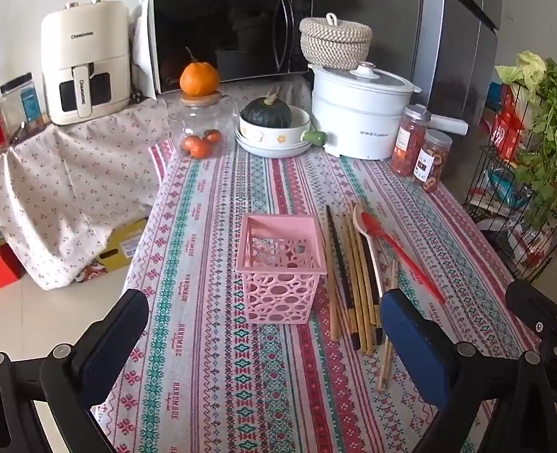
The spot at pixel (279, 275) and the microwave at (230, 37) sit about 0.61 m from each other.
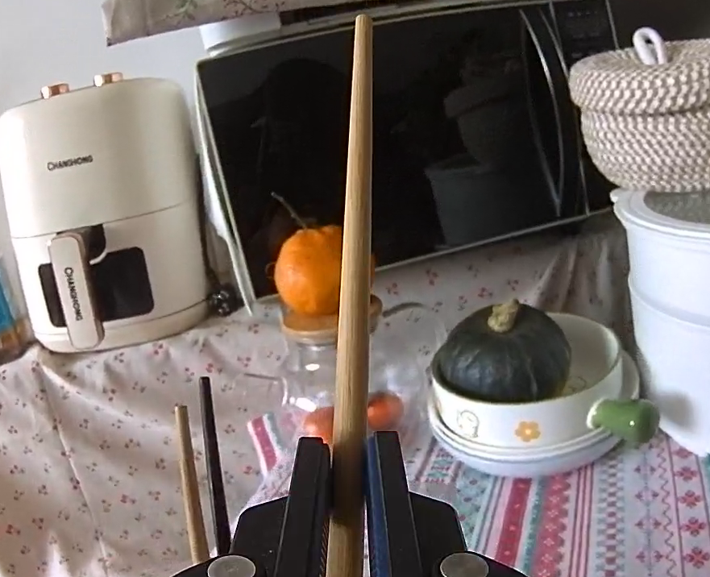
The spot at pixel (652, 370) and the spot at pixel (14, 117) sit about 0.68 m from each other.
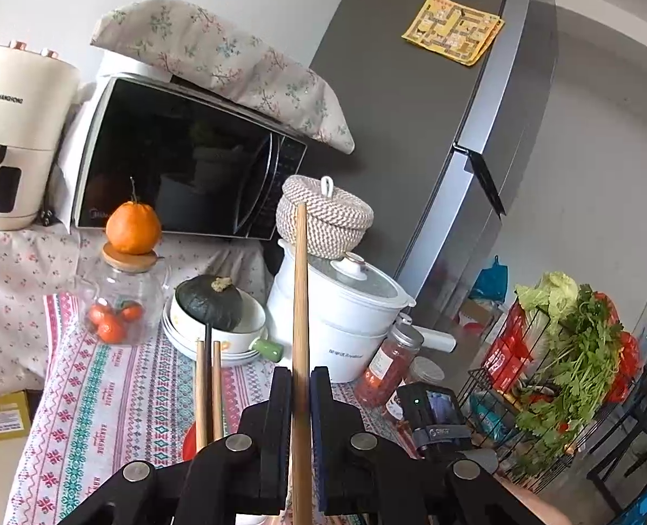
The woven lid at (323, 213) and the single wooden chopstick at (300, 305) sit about 0.40 m from each other.
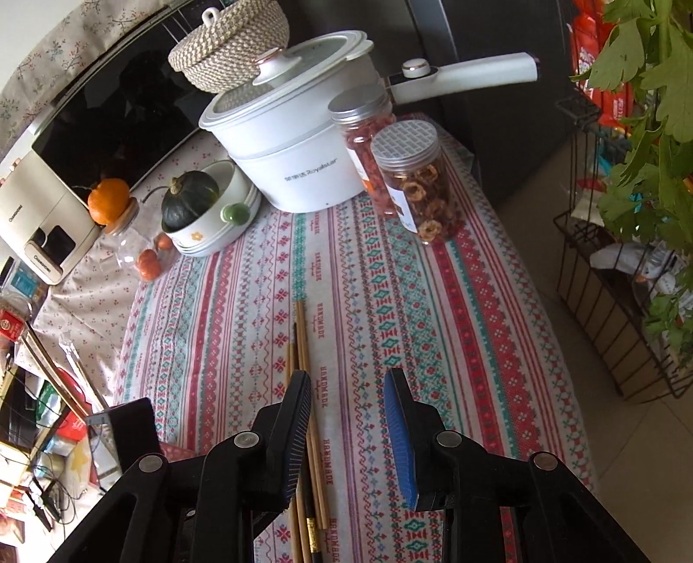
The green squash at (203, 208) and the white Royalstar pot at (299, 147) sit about 0.19 m from each other.
